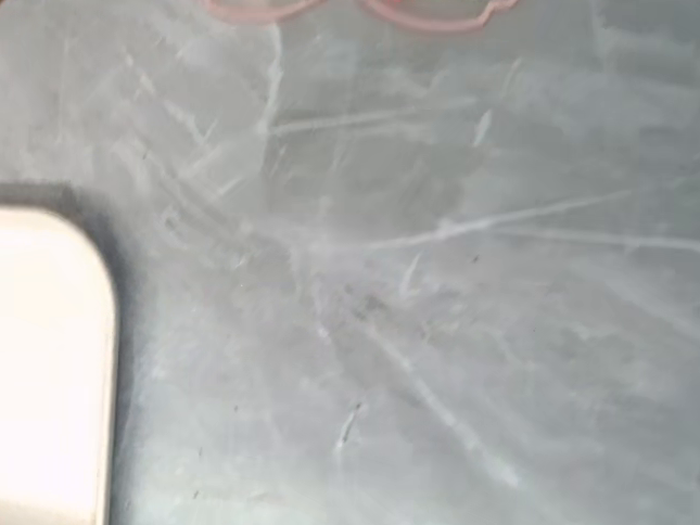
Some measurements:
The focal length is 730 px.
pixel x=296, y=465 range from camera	23.9cm
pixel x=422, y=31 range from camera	24.3cm
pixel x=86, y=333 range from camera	23.6cm
